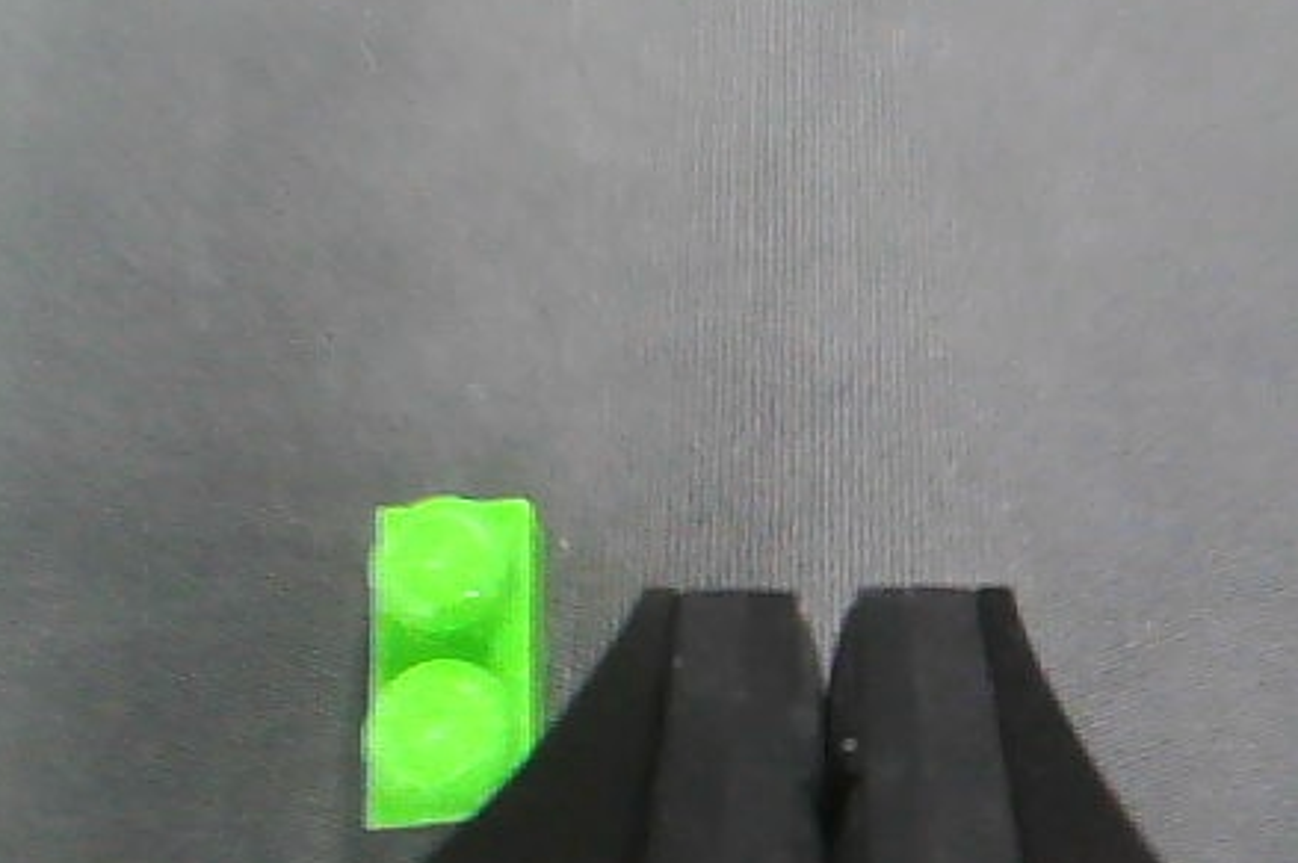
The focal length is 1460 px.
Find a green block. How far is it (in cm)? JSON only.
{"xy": [456, 571], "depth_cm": 29.7}
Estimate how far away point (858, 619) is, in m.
0.10
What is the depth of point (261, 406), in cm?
34.8
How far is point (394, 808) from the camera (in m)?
0.29
